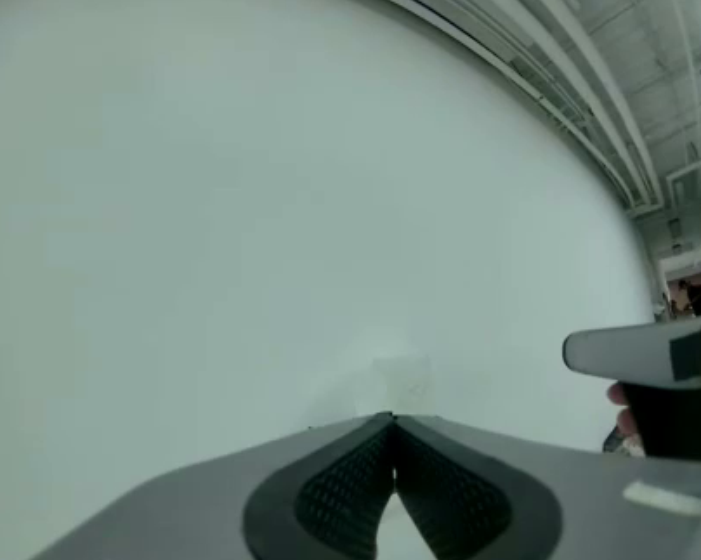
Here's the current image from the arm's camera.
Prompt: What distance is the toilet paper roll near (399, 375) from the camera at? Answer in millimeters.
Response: Around 421 millimeters.

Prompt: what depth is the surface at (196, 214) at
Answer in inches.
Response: Around 14.3 inches.

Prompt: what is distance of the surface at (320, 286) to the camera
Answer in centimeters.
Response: Around 41.0 centimeters.

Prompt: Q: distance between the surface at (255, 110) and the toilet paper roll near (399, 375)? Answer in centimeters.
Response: Around 55.7 centimeters.

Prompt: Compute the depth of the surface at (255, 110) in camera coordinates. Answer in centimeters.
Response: Around 44.7 centimeters.

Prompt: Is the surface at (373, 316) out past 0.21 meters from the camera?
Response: Yep.

